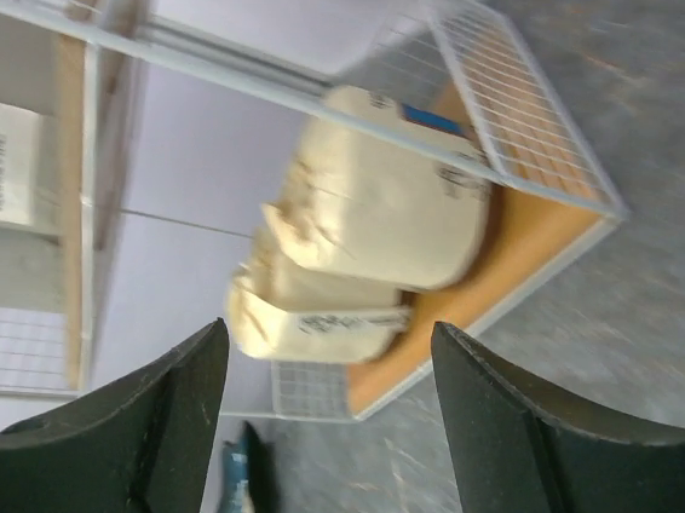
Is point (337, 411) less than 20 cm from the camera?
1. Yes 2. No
2
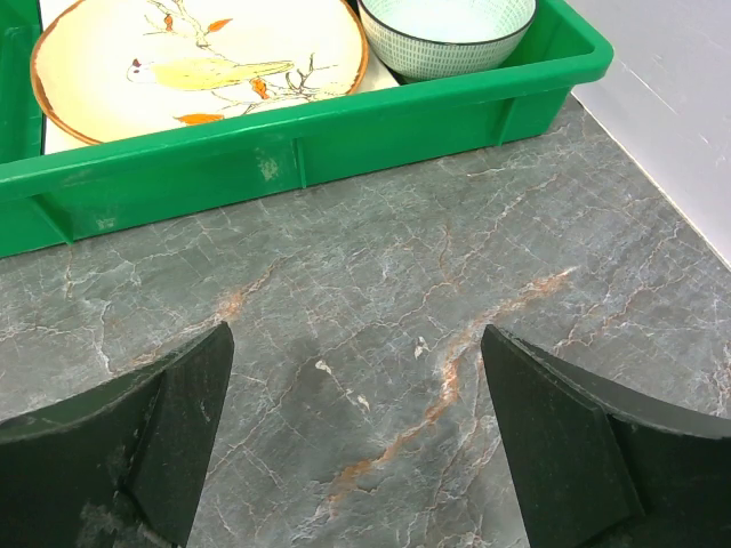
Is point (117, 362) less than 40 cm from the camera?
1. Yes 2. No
1
